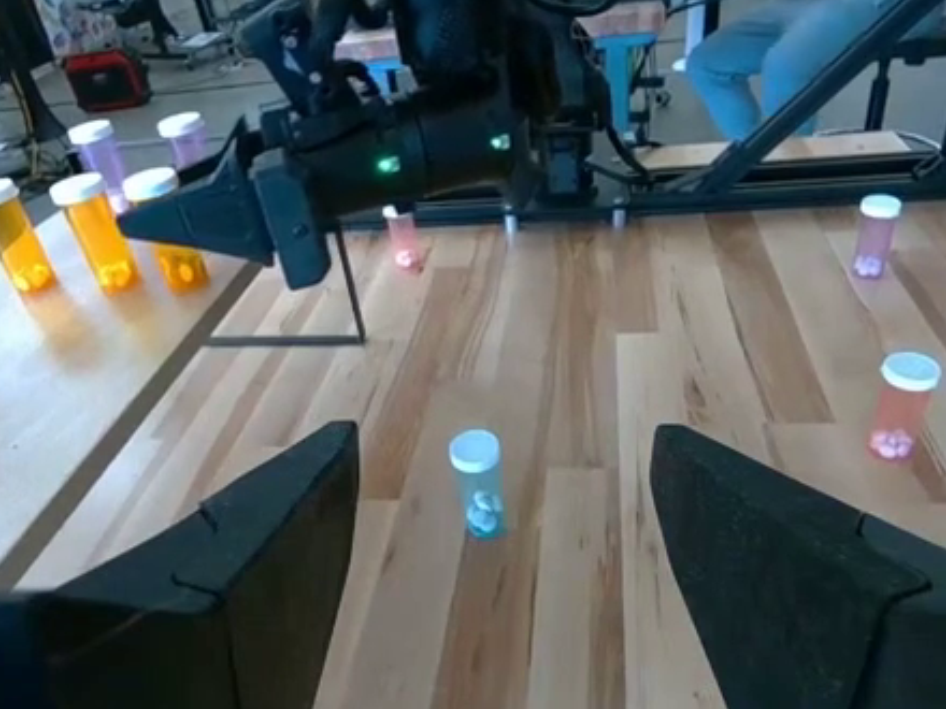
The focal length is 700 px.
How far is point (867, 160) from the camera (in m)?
0.69
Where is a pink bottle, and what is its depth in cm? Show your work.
Position in the image: (878, 205)
Edge pixels: (863, 275), (883, 196)
Size in the image = √((883 - 863)² + (275 - 196)²) = 81 px
Physical size ≈ 6.4 cm
Depth = focal length · physical size / size in the image = 700 · 6.4 / 81 = 55.3 cm
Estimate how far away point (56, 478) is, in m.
0.27
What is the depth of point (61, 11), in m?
4.76
